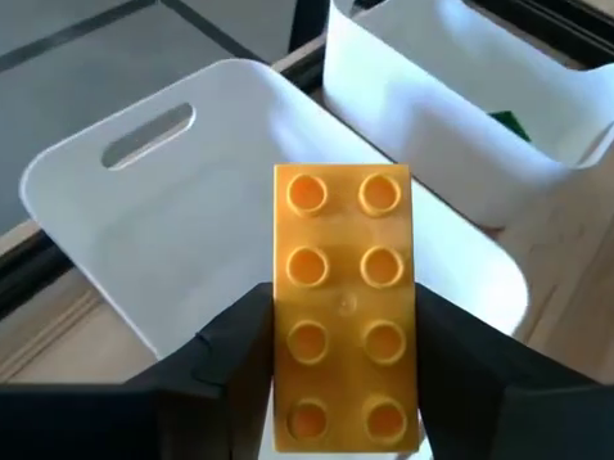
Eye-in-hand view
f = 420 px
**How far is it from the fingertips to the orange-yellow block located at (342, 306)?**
0.015 m

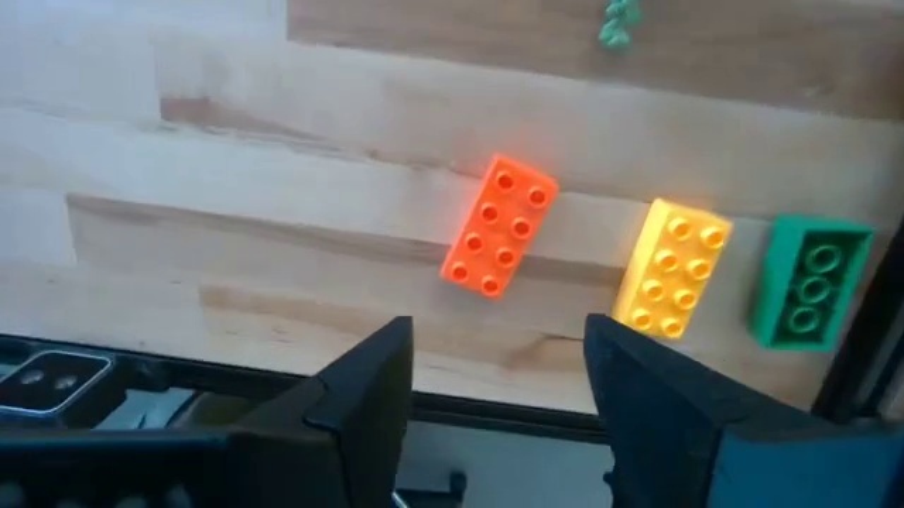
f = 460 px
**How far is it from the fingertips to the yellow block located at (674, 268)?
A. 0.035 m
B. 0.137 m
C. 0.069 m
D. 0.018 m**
B.

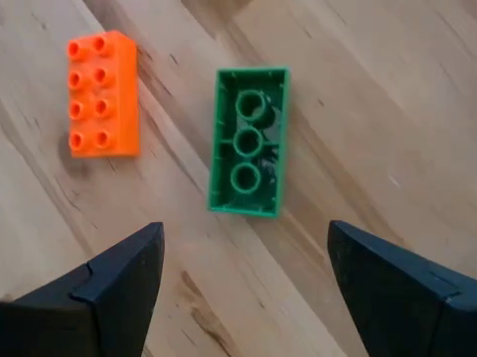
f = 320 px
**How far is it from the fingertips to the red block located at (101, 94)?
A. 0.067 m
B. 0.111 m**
B.

